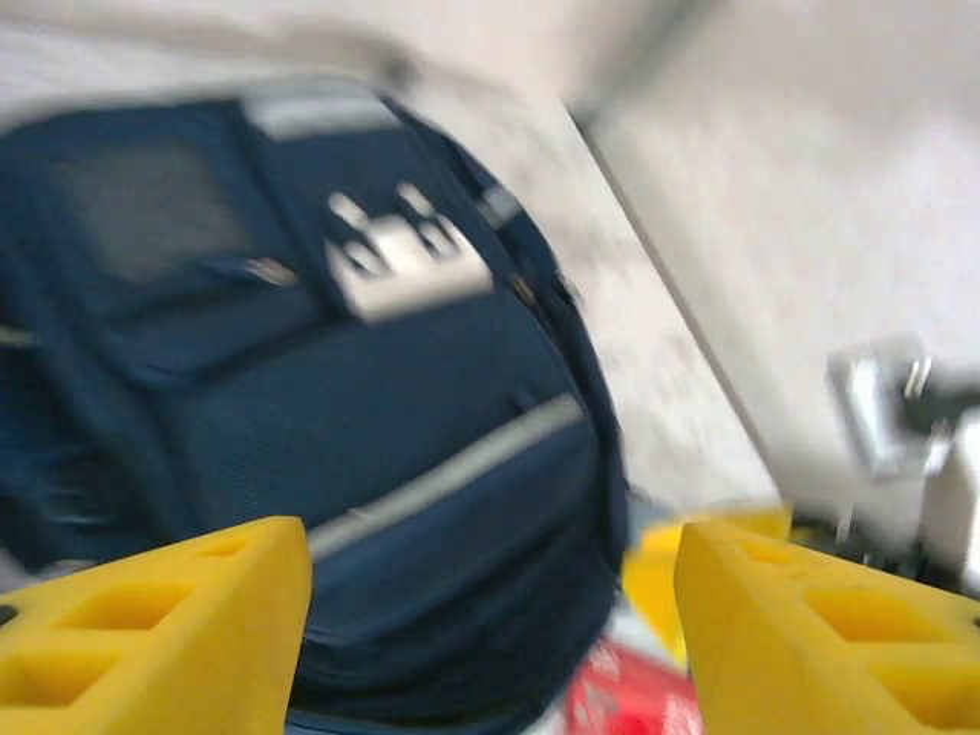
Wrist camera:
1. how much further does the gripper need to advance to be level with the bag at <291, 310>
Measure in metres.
0.255m
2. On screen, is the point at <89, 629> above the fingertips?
no
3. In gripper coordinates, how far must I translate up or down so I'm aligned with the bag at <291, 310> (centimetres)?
7.4cm down
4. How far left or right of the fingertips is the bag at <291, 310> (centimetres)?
12.2cm to the left
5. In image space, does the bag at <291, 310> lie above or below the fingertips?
above
